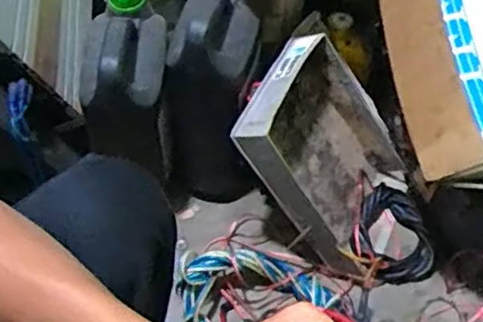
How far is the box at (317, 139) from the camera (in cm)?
86.5
